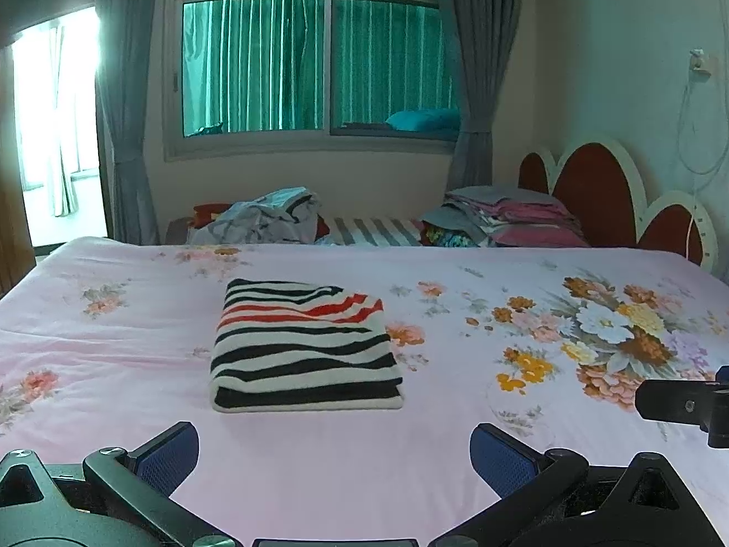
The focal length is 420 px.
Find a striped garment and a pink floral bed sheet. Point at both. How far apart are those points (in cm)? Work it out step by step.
Striped garment: pixel (306, 346), depth ≈ 49.0 cm
Pink floral bed sheet: pixel (114, 365), depth ≈ 49.8 cm
Gap across the image ≈ 26.2 cm
Depth gap = 49.8 − 49.0 = 0.8 cm
Straight-line distance = √(gap across the image² + depth gap²) = √(26.2² + 0.8²) = 26.2 cm
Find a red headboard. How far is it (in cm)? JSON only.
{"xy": [607, 193], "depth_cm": 144.7}
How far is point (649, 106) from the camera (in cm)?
112.7
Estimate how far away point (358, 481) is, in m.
0.369
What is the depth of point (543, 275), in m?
0.830
